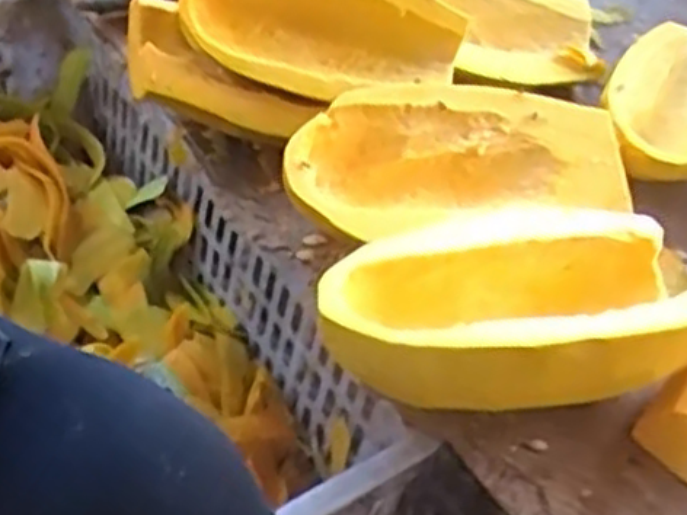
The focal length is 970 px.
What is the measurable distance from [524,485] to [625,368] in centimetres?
8.1

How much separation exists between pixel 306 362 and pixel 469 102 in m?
0.208

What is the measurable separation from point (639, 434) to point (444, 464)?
18.1cm

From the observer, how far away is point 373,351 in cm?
50.3

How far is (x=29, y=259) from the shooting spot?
2.315 ft

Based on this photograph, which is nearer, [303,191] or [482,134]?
[303,191]

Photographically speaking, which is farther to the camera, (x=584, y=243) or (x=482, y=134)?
(x=482, y=134)

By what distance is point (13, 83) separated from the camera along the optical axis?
82.1 cm

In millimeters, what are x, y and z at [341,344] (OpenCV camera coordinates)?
(-2, 45, 516)

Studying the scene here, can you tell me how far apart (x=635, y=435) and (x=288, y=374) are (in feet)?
0.789

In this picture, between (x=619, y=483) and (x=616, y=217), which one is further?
(x=616, y=217)

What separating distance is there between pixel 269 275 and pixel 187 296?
10.6 cm

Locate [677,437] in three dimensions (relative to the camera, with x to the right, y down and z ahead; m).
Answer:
(0.176, 0.095, 0.547)

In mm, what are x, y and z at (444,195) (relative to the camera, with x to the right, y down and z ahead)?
(65, -41, 647)

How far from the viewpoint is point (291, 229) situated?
63.3 cm

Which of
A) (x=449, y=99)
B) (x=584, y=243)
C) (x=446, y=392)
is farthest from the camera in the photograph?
(x=449, y=99)

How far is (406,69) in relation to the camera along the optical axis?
2.216 feet

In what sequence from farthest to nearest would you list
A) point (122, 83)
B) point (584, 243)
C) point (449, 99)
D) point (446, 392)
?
point (122, 83) → point (449, 99) → point (584, 243) → point (446, 392)

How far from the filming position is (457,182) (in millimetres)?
648

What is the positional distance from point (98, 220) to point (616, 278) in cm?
39.0

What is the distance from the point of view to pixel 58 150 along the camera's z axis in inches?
31.32

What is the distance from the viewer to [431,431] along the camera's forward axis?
55.5 centimetres

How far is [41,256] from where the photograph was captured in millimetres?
715
